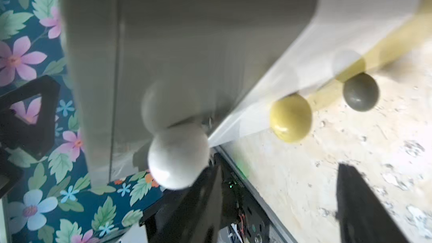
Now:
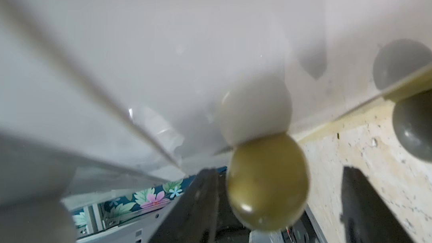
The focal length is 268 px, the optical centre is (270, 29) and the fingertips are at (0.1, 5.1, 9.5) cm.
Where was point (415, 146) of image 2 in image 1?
[357, 103]
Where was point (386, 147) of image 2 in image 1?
[331, 124]
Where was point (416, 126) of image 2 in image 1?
[357, 90]
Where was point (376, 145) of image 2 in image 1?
[324, 125]
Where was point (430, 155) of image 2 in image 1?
[362, 107]
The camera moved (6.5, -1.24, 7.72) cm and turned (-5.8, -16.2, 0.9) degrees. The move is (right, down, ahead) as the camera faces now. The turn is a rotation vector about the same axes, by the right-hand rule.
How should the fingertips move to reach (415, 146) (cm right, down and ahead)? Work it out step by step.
Same point in image 1: (357, 103)
Lens distortion: small
Without the rotation = (357, 103) rotated by (5.8, 16.2, -0.9) degrees = (450, 81)
Disparity in y = 81 − 146 = -65 px
Pixels from centre = 81 − 29 = 52 px
Depth = (focal length × move down − pixels from centre × move ahead) / disparity = (268 × (-1.24) − 52 × 7.72) / (-65) = (-332.32 − 401.44) / (-65) = -733.76 / (-65) = 11.3 cm
Right of the camera ≈ 6.1 cm
Down from the camera ≈ 4.6 cm
From the fingertips = (right, down, depth) − fingertips = (6.1, 4.6, 11.3) − (0.1, 5.1, 9.5) = (6.0, -0.5, 1.8) cm
Between the fingers? no
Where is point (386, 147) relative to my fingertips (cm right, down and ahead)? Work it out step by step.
Same point in image 1: (331, 124)
Lens distortion: small
Without the rotation = (331, 124) rotated by (5.8, 16.2, -0.9) degrees = (417, 101)
Disparity in y = 101 − 147 = -46 px
Pixels from centre = 101 − 29 = 72 px
Depth = (focal length × move down − pixels from centre × move ahead) / disparity = (268 × (-1.24) − 72 × 7.72) / (-46) = (-332.32 − 555.84) / (-46) = -888.16 / (-46) = 19.3 cm
Right of the camera ≈ 8.3 cm
Down from the camera ≈ 8.0 cm
From the fingertips = (right, down, depth) − fingertips = (8.3, 8.0, 19.3) − (0.1, 5.1, 9.5) = (8.2, 2.9, 9.8) cm
Between the fingers? no
